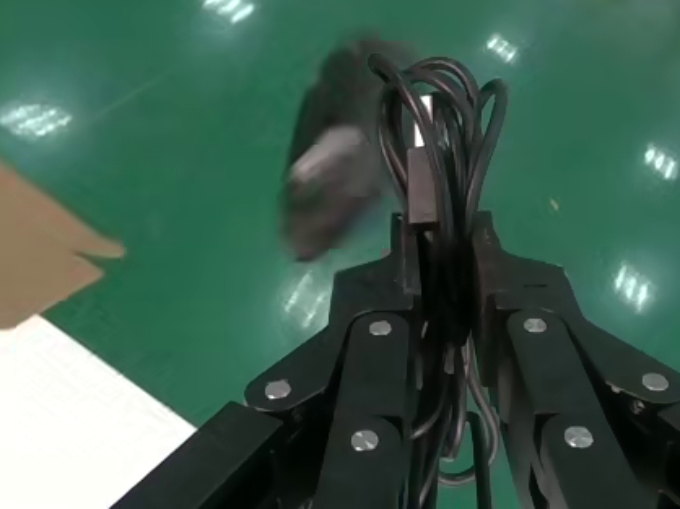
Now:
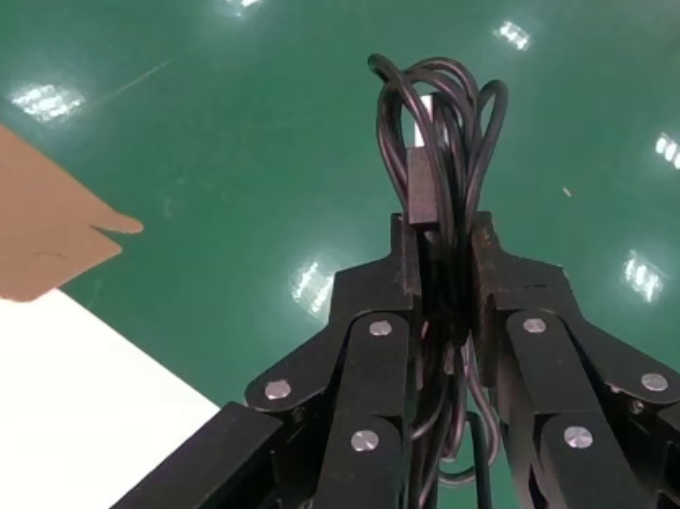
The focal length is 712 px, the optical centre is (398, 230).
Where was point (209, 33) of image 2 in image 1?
[196, 50]
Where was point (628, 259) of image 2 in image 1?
[619, 269]
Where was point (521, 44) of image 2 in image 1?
[508, 57]
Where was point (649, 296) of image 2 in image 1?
[639, 307]
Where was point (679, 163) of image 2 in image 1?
[667, 173]
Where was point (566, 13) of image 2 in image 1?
[553, 27]
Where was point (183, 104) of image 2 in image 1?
[169, 124]
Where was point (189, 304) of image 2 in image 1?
[177, 327]
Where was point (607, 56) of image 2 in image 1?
[594, 68]
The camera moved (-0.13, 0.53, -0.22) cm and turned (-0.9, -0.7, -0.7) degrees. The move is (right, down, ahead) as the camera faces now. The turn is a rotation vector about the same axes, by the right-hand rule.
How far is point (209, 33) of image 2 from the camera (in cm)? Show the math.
In image 1: (196, 50)
Lens distortion: small
Without the rotation = (196, 50) rotated by (0.9, 0.7, 0.7) degrees = (207, 36)
Shift in y = 36 - 33 = 3 px, too small to triangulate
Depth: about 68.4 cm
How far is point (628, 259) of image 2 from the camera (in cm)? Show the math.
In image 1: (619, 269)
Lens distortion: small
Without the rotation = (619, 269) rotated by (0.9, 0.7, 0.7) degrees = (628, 261)
Shift in y = 261 - 259 = 2 px, too small to triangulate
Depth: about 81.9 cm
